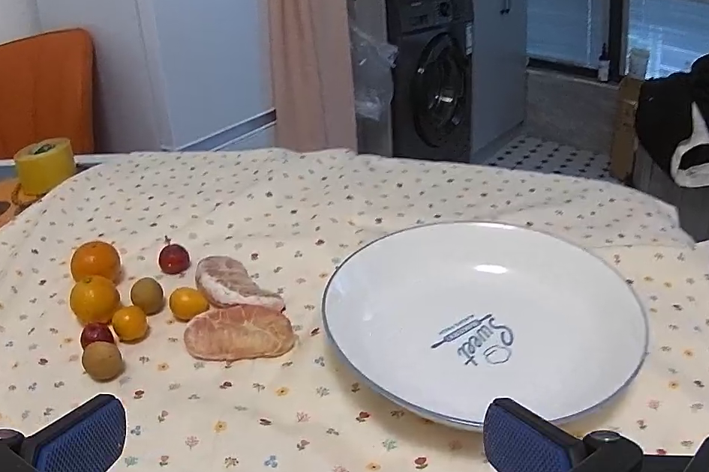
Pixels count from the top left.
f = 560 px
How long is the peeled pomelo segment near column 225, row 332 at its longest point? Answer: Roughly 73 mm.
Estimate the peeled pomelo segment near column 225, row 332's real width, not how big it looks in the image. Answer: Roughly 36 mm.
Is it the peeled pomelo segment near column 225, row 332 or the yellow tape roll near column 46, row 162 that's closer to the camera? Answer: The peeled pomelo segment.
